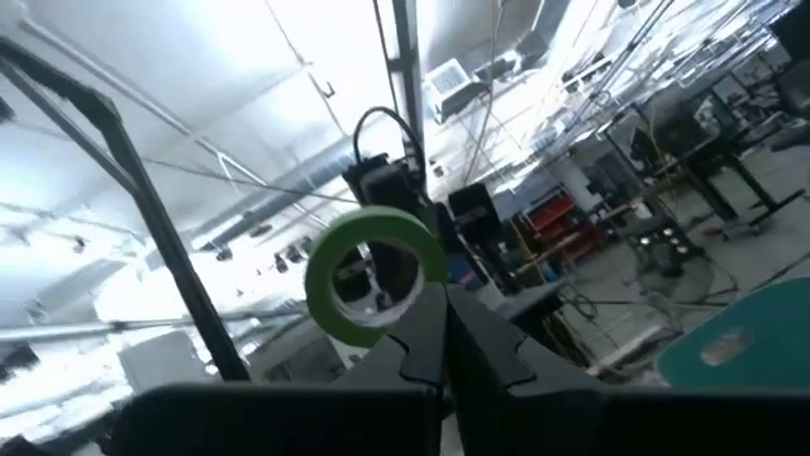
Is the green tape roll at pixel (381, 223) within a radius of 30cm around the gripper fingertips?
Yes.

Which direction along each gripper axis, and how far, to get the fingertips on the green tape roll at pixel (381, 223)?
3.0cm to the left, then 5.3cm down, then 20.5cm forward.

